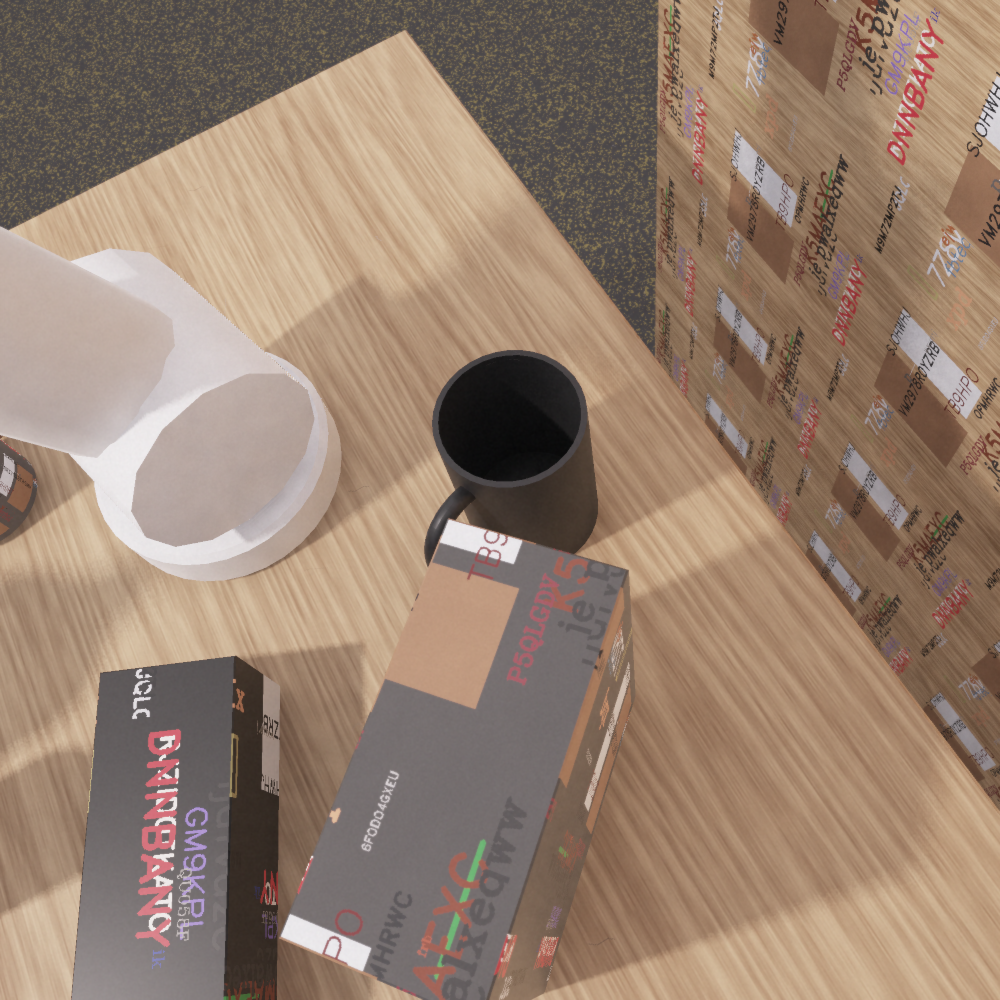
Which is further off, the mug near 516,440 or the box near 476,775? Answer in JSON. Answer: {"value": "mug"}
Please tell me the depth of the spot at pixel 567,842 as seen from the camera. I need it in centimeters. Answer in JSON. Answer: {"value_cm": 37.9}
Give me the depth of the spot at pixel 571,569. I need it in centimeters. Answer in JSON. Answer: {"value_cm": 33.8}
Which is closer to the camera if you compare the spot at pixel 506,430 and the spot at pixel 524,881? Answer in JSON. Answer: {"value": "spot at pixel 524,881"}
how far is the box near 476,775 from the spot at pixel 524,881 in real life
I need it in centimeters. Answer in JSON. Answer: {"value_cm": 3.5}
I'd like the distance from the camera to the spot at pixel 214,405. I need it in centimeters. Answer in JSON. Answer: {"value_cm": 45.7}
Where along the depth axis is the spot at pixel 145,45, counting from the camera, in centimeters? Answer in JSON. Answer: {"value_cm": 187.2}
How much is the distance from the mug near 516,440 to the spot at pixel 145,45, in centimeters? Answer in JSON. Answer: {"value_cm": 170.4}
